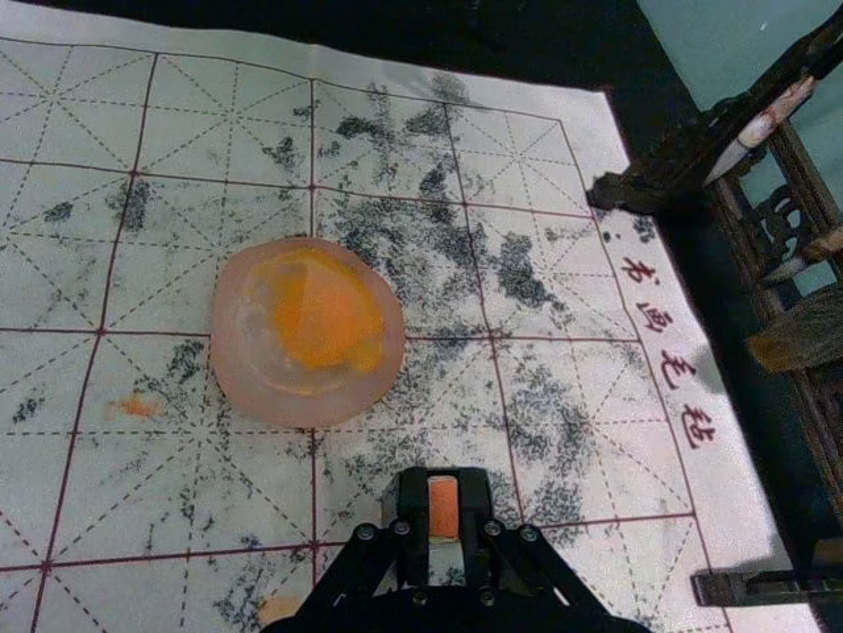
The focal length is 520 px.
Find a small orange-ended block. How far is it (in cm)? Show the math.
Position in the image: (443, 495)
Opposite edges: (442, 476), (444, 541)
Apparent size = √((444 - 442)² + (541 - 476)²) = 65 px
Physical size ≈ 1.9 cm
Distance = focal length × physical size / apparent size = 520 × 1.9 / 65 = 15.2 cm
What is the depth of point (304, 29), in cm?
38.6
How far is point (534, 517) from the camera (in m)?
0.25
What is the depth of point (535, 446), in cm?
26.8
